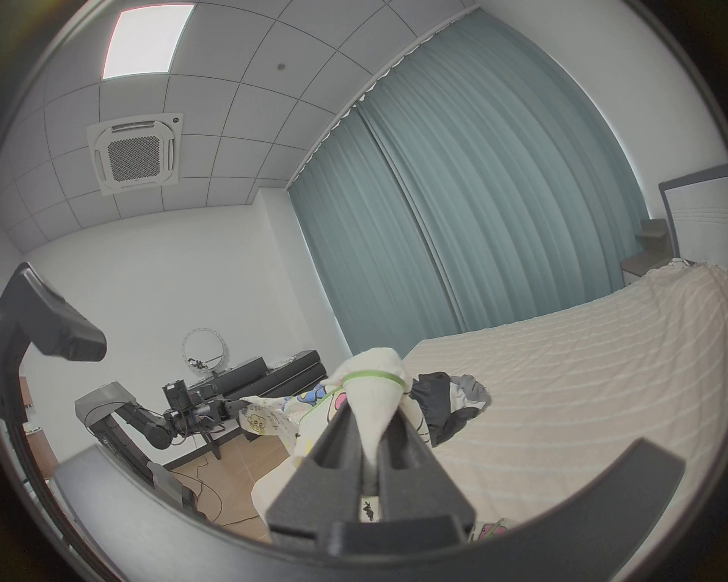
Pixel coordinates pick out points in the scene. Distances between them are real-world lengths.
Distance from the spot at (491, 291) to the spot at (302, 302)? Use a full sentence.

The straight-line distance between the spot at (302, 302) and the spot at (491, 291) is 2.072 metres.

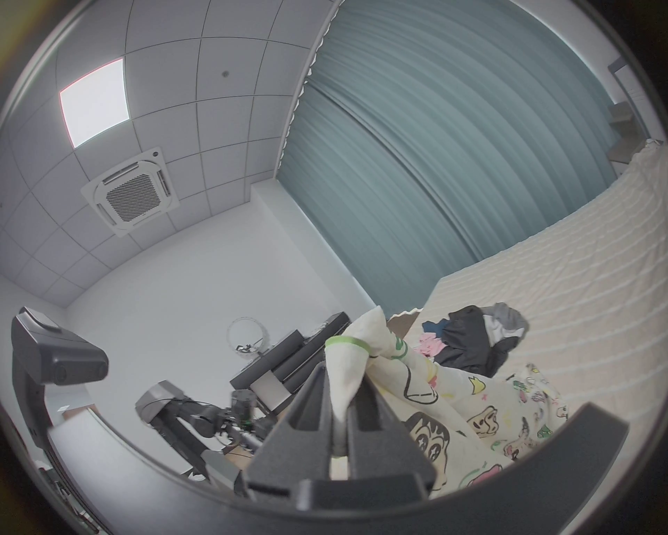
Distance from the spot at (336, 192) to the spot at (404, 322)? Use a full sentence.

The straight-line distance between the spot at (404, 322) and the spot at (336, 192) is 1.801 metres.

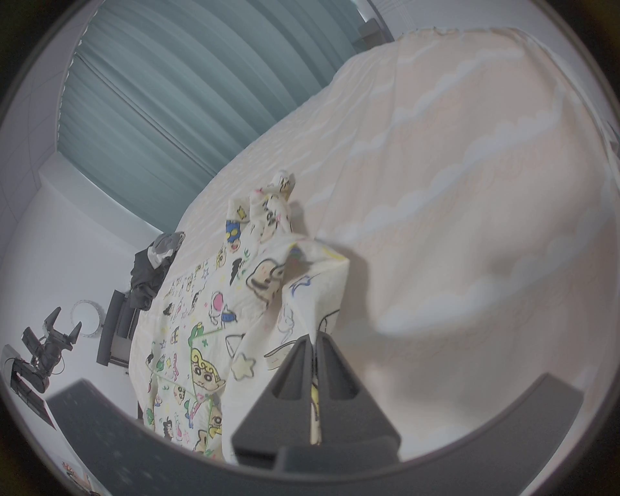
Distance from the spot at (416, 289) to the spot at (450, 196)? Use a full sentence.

The straight-line distance between the spot at (450, 196) and the spot at (416, 289) is 0.064 metres.

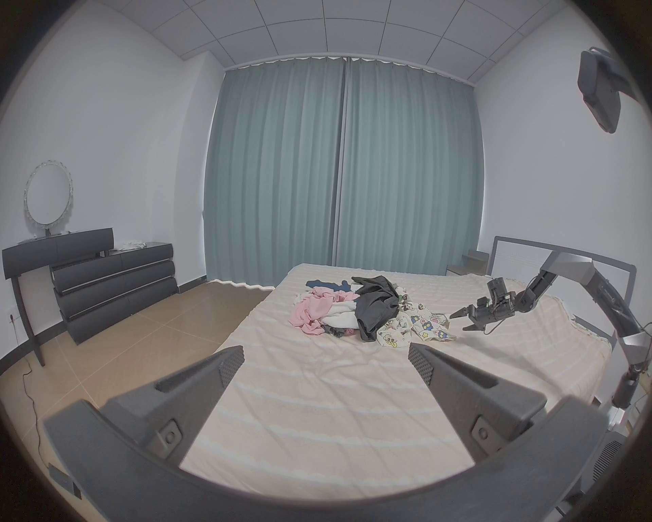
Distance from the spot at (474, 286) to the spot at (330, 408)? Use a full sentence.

The straight-line distance between the spot at (330, 408) and the spot at (474, 286) is 1.429 metres.

